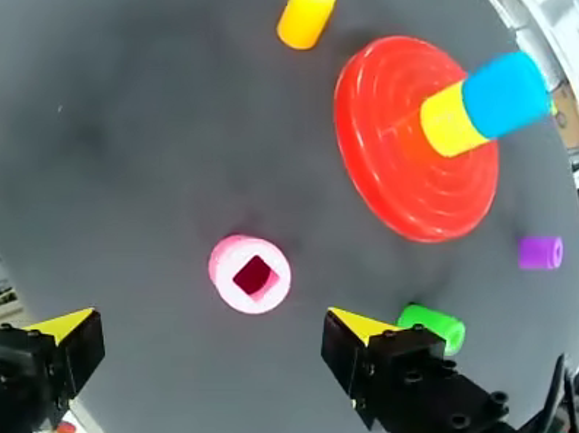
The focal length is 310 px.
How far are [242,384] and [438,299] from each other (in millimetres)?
169

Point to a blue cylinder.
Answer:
(506,94)

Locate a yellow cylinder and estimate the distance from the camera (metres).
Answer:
[448, 121], 0.187 metres

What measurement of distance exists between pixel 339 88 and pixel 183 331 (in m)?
0.202

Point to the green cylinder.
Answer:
(433, 325)

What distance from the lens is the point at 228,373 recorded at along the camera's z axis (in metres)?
0.185

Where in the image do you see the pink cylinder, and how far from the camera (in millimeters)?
(251, 276), 144 millimeters

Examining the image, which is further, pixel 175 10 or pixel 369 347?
pixel 175 10

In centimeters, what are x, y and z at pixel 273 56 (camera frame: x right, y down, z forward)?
(-0.7, -11.9, 20.8)

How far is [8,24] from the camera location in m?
0.145

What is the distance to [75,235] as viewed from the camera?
0.163 meters

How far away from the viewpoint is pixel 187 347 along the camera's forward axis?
0.179 meters

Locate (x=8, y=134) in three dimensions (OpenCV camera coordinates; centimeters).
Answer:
(-20.2, -6.1, 14.9)

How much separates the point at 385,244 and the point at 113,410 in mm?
232

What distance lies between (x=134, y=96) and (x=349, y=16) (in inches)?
7.71

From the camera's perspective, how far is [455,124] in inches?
7.20

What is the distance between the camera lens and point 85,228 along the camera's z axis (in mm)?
166

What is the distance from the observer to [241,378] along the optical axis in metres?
0.187

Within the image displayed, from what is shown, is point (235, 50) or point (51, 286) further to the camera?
point (235, 50)

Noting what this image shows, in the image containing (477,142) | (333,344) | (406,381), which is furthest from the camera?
(477,142)

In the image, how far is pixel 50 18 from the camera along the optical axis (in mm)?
159
